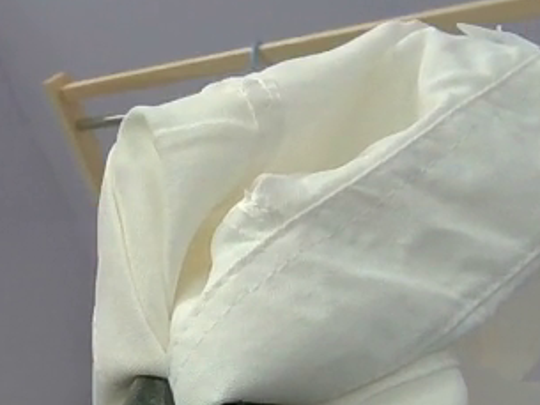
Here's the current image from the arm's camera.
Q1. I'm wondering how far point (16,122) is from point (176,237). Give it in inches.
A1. 39.2 inches

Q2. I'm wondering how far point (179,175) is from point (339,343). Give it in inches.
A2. 1.7 inches

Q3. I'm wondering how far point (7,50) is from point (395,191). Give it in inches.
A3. 38.4 inches

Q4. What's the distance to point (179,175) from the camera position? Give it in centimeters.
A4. 12.9 centimeters

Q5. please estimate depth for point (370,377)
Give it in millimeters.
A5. 114 millimeters

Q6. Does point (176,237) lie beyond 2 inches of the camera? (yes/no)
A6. Yes

